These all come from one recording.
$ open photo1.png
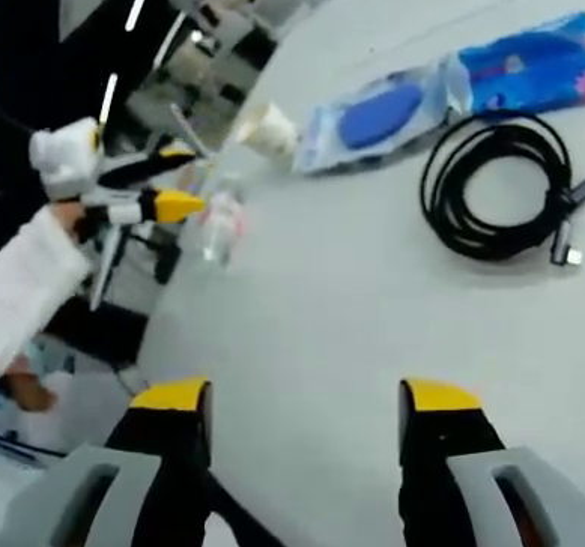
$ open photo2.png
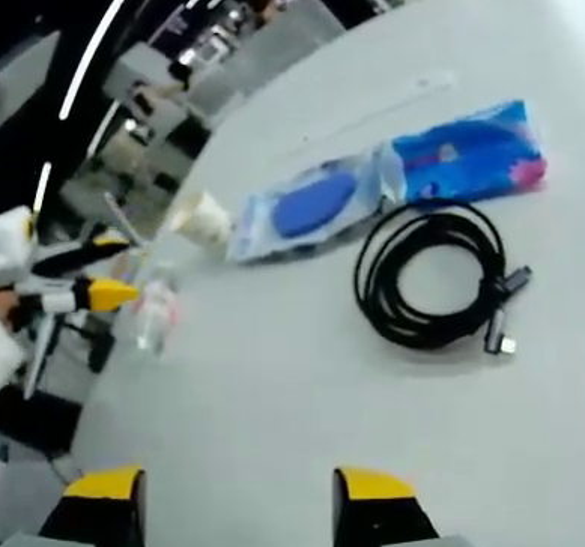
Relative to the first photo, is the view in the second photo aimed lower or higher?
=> higher
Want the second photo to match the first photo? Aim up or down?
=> down
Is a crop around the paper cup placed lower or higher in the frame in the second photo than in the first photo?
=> lower
